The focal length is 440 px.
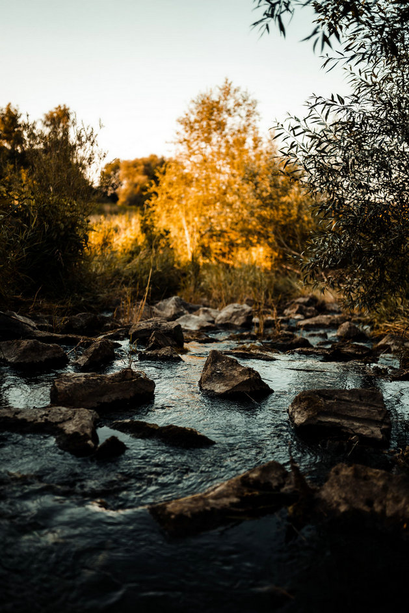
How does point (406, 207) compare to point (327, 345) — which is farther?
point (327, 345)

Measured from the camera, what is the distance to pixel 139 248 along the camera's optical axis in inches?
513

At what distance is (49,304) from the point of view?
7641mm

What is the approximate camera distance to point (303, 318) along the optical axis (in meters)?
10.9

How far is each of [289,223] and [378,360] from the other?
9.77 metres

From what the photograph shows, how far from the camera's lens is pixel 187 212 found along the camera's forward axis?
1919 centimetres

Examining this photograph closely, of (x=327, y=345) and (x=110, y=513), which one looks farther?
(x=327, y=345)

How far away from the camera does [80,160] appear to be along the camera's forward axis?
8797mm

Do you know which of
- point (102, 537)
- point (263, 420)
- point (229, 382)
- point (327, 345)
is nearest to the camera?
point (102, 537)

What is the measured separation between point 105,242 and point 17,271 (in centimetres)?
393

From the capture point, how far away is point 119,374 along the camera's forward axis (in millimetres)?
4215

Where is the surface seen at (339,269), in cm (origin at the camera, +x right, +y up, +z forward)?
(161, 44, 518)

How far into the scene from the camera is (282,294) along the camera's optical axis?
14.1 meters

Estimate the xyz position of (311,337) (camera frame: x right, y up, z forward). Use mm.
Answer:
(2092, -600, 8547)

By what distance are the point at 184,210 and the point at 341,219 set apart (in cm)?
1523

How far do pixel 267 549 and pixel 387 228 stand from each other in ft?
10.9

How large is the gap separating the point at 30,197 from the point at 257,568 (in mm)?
6643

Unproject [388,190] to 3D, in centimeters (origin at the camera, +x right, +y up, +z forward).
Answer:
(184, 116, 435)

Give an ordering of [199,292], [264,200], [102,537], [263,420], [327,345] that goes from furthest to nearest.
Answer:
[264,200] > [199,292] > [327,345] > [263,420] > [102,537]

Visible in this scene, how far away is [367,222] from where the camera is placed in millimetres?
4363

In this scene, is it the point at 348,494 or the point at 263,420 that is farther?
the point at 263,420

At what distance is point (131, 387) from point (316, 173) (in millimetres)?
2840

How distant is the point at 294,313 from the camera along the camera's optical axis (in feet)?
37.3
